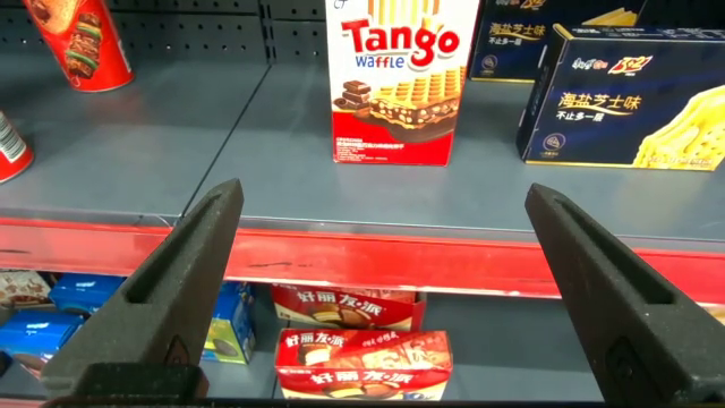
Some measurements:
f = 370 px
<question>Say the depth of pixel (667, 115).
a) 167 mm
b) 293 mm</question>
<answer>b</answer>
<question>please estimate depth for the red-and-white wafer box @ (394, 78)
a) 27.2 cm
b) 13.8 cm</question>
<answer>a</answer>
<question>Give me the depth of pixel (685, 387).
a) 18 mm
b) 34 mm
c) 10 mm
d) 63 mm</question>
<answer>d</answer>
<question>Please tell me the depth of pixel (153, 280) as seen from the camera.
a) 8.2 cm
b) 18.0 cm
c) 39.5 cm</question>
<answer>a</answer>
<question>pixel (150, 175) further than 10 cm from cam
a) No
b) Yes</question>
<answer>b</answer>
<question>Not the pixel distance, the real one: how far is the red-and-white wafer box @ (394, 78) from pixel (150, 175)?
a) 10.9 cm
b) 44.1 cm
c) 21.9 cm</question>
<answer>c</answer>
